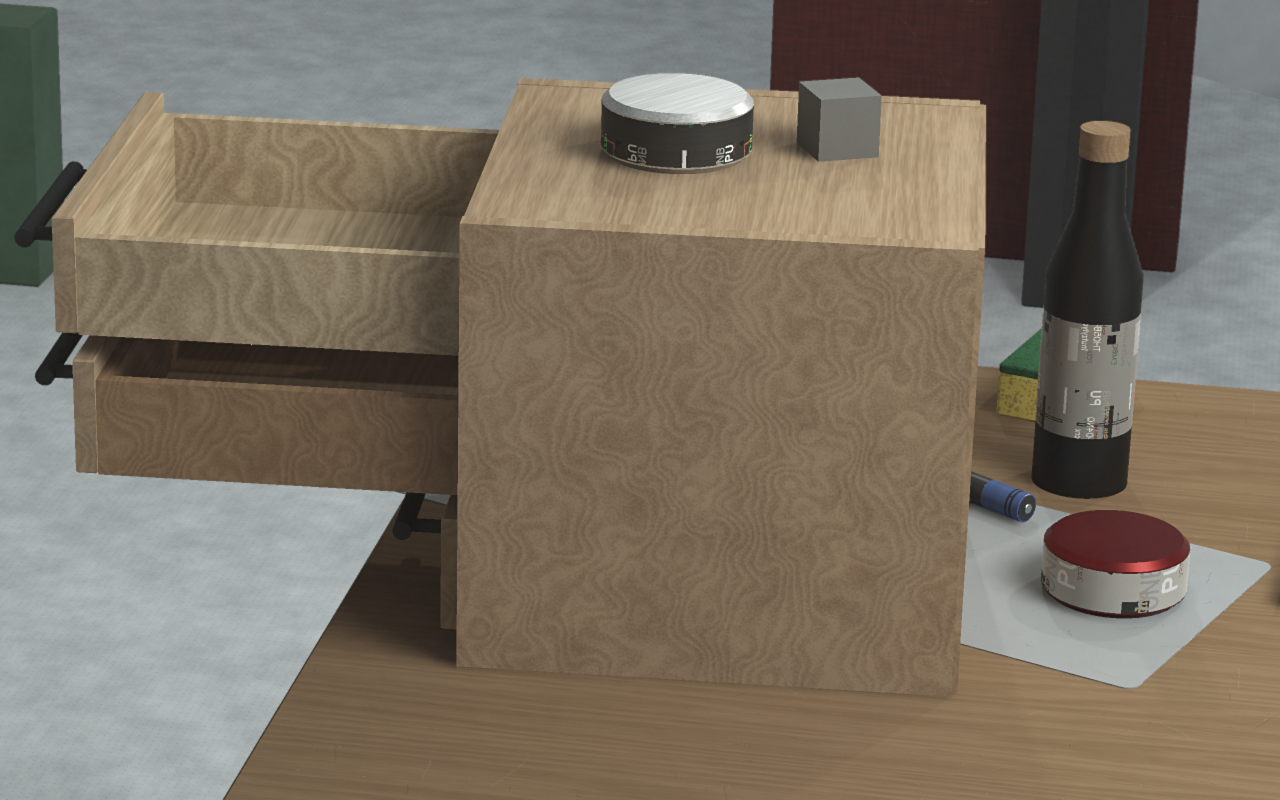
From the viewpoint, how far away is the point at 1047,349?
2281 millimetres

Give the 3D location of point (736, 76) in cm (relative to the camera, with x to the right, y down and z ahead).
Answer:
(15.1, -50.7, 580.5)

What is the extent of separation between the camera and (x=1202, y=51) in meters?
5.850

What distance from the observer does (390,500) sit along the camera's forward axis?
420.8 cm

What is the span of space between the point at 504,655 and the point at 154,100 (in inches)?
16.19

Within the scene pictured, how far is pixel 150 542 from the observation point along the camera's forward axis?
4.082m

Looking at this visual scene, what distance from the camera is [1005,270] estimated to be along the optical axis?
196.42 inches

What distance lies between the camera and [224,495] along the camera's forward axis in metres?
4.209

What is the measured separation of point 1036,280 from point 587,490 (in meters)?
2.891

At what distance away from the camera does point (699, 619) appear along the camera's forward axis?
2030 millimetres

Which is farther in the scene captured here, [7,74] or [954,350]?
[7,74]

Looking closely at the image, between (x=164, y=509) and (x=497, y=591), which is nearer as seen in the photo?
(x=497, y=591)

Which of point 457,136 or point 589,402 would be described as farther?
point 457,136

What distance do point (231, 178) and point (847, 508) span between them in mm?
460

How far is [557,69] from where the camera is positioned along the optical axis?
19.082ft

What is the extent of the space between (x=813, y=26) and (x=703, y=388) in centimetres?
302.4

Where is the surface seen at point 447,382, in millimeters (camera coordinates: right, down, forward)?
(-114, -10, 2187)
